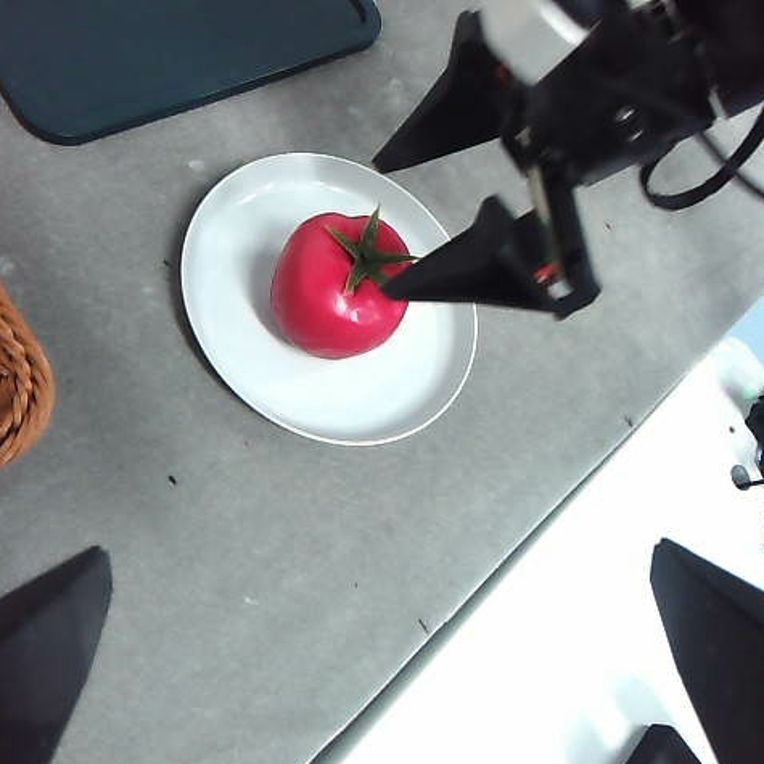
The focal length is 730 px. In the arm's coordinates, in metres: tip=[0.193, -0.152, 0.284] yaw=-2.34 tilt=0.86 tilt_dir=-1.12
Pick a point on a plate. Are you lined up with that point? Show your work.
Plate: at (259, 362)
Spot straight below the gripper: (177, 670)
Gap right in the picture ≈ 0.025 m
Gap up in the picture ≈ 0.162 m
Picture right, in the arm's axes = (cos(yaw), sin(yaw)) = (cos(-2.34), sin(-2.34)) = (-0.696, -0.718)
Picture up, in the arm's axes = (-sin(yaw), cos(yaw)) = (0.718, -0.696)
Move = gap right × picture right + gap up × picture up = 0.025 × (-0.696, -0.718) + 0.162 × (0.718, -0.696) = (0.099, -0.131) m
Goal = tip + move = (0.193, -0.152) + (0.099, -0.131) = (0.292, -0.283) m
Length of the move = √(0.099² + (-0.131)²) = 0.164 m
Lined up (within 0.02 m)? 0.164 ≥ 0.02, so no
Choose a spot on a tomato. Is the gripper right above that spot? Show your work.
Tomato: at (335, 287)
Spot straight below the gripper: (177, 670)
Gap right in the picture ≈ 0.050 m
Gap up in the picture ≈ 0.182 m
Picture right, in the arm's axes = (cos(yaw), sin(yaw)) = (cos(-2.34), sin(-2.34)) = (-0.696, -0.718)
Picture up, in the arm's axes = (-sin(yaw), cos(yaw)) = (0.718, -0.696)
Move = gap right × picture right + gap up × picture up = 0.050 × (-0.696, -0.718) + 0.182 × (0.718, -0.696) = (0.096, -0.163) m
Goal = tip + move = (0.193, -0.152) + (0.096, -0.163) = (0.289, -0.315) m
Length of the move = √(0.096² + (-0.163)²) = 0.189 m
Lined up (within 0.02 m)? 0.189 ≥ 0.02, so no
